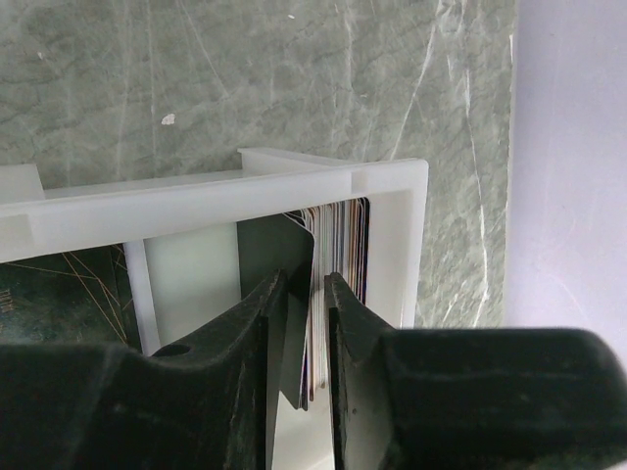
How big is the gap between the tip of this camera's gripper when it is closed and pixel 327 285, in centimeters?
2.2

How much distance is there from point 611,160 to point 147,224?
1.204 ft

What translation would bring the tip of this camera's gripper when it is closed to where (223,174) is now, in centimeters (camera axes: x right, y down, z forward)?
(-4.1, -4.3, 2.6)

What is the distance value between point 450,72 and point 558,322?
315 millimetres

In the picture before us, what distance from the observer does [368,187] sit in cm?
12.7

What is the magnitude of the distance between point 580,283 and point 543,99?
0.18 m

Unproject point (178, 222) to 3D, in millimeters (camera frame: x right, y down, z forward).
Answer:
(-34, -2, 92)

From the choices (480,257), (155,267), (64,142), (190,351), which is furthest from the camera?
(480,257)

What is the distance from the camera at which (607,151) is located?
0.32 m

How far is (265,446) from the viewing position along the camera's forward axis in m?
0.09

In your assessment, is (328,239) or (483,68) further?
(483,68)

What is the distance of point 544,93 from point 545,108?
1.3cm

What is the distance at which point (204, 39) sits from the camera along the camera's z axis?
0.518 ft

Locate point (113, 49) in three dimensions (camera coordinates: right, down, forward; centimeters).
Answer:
(-7.6, -6.7, 14.0)

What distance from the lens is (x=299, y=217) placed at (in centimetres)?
13.8

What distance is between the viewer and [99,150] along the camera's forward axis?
0.15m

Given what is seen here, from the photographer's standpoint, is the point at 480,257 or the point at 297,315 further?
the point at 480,257

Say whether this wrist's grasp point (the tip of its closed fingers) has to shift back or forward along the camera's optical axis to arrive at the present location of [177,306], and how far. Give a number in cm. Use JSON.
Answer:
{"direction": "forward", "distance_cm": 2.3}

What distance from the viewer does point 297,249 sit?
0.14 metres

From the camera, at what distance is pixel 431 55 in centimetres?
24.0

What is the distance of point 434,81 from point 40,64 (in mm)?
209

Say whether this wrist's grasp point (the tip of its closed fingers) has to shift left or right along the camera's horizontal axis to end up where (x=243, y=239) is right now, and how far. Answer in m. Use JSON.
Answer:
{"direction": "left", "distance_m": 0.032}

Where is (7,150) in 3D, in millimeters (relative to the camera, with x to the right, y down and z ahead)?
(-106, -28, 129)

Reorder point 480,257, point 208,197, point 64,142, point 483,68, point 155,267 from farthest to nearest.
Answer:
1. point 480,257
2. point 483,68
3. point 155,267
4. point 64,142
5. point 208,197

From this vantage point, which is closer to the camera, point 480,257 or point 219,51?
point 219,51

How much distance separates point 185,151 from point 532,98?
12.64 inches

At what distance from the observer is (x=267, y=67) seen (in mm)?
178
